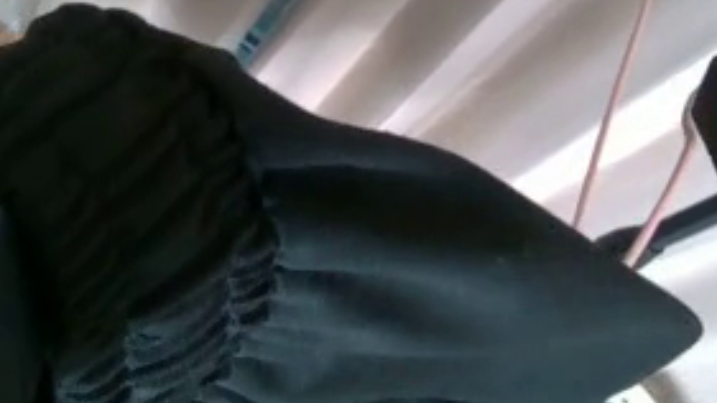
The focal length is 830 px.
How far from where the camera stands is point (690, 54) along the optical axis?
74.2cm

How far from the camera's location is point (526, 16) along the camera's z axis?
0.806 metres

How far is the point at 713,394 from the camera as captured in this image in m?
1.223

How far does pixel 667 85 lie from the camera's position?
77.4cm

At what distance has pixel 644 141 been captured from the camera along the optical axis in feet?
2.902

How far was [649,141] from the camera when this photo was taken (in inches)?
34.84

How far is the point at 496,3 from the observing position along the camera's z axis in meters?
0.790

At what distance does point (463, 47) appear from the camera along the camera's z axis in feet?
2.810
